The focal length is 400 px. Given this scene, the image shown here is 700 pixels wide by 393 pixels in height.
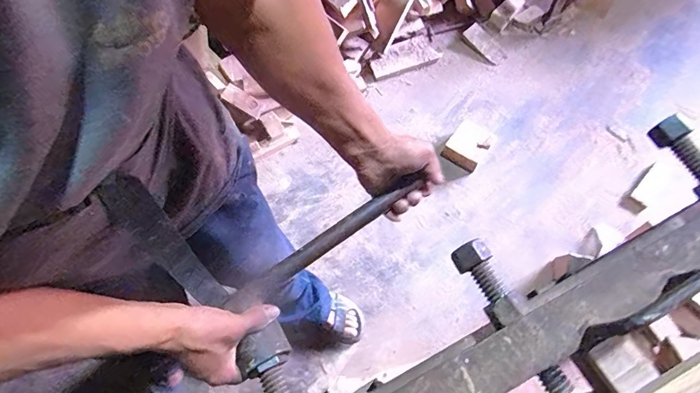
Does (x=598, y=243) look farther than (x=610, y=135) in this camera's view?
No

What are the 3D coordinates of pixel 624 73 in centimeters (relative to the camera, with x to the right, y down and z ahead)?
(102.0, -45.8, 148.1)

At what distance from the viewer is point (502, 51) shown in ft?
5.15

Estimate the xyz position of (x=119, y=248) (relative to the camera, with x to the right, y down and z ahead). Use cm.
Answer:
(-21.7, 4.9, 37.5)

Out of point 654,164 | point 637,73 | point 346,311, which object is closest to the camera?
point 346,311

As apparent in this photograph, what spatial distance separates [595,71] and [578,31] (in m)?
0.19

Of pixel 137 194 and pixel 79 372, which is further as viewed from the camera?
pixel 79 372

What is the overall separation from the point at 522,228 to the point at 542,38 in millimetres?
840

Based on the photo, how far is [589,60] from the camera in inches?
60.67

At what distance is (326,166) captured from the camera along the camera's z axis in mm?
1395

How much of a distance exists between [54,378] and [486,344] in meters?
1.37

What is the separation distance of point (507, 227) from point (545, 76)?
0.66 m

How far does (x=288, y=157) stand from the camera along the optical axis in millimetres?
1428

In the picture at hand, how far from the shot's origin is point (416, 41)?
1597mm

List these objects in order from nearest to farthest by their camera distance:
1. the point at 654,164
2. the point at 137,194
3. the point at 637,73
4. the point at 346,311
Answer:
the point at 137,194 → the point at 346,311 → the point at 654,164 → the point at 637,73

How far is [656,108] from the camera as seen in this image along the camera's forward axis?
4.494 ft

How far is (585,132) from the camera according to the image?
1.38 metres

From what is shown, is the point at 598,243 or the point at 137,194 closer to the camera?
the point at 137,194

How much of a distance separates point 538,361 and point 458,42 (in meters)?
1.46

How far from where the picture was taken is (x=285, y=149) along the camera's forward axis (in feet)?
4.69

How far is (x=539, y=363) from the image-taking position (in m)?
0.41

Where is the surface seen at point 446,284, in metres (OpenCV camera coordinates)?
(0.290, 0.265, 1.196)

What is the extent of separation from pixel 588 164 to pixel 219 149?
128.2cm
